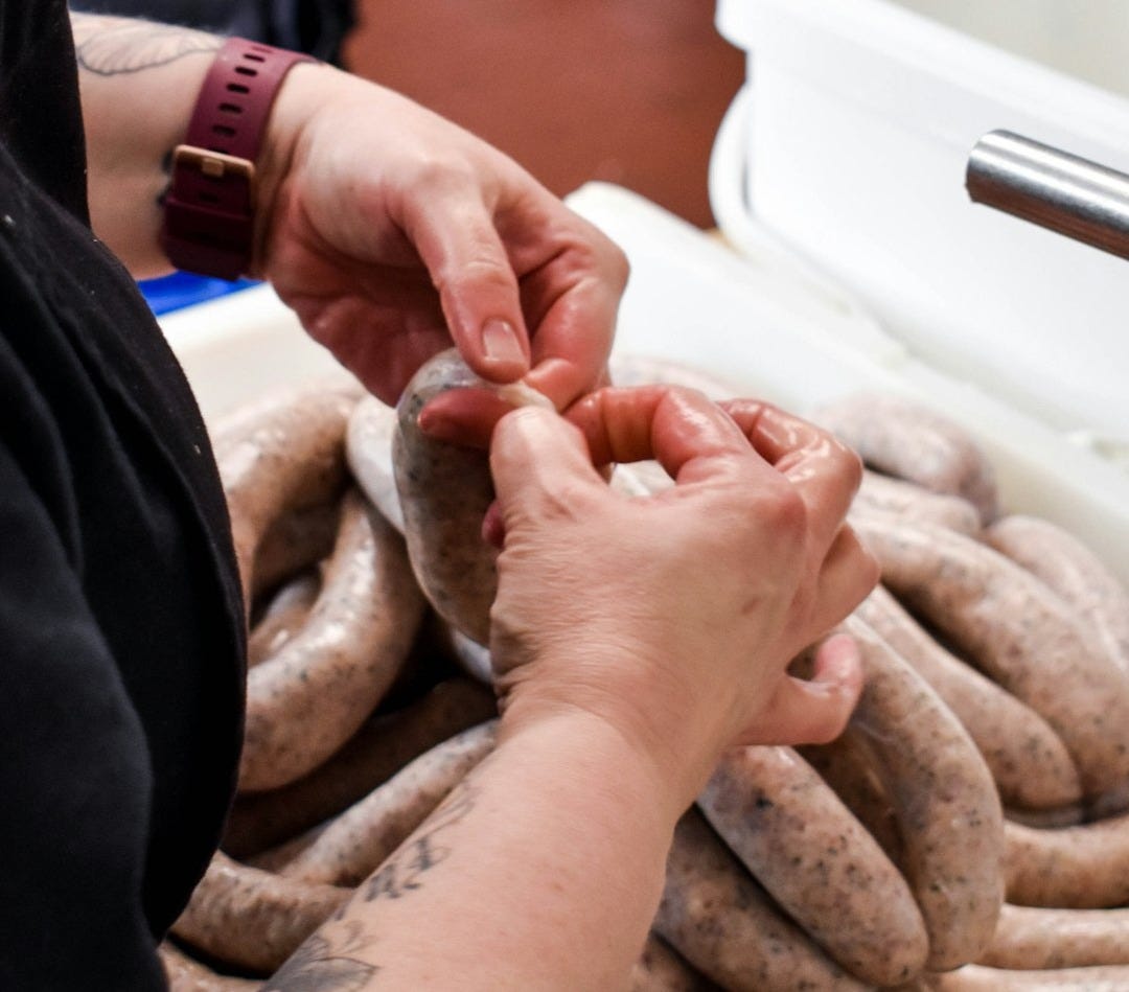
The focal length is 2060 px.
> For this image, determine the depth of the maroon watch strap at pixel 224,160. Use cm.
about 51.7 cm
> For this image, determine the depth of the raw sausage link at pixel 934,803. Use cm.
about 50.6 cm
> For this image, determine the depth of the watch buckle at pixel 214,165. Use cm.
about 52.0 cm
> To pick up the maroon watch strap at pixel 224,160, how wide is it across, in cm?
about 2.0 cm
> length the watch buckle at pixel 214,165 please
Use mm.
about 22 mm
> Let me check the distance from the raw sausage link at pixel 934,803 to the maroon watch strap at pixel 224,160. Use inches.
about 9.4 in
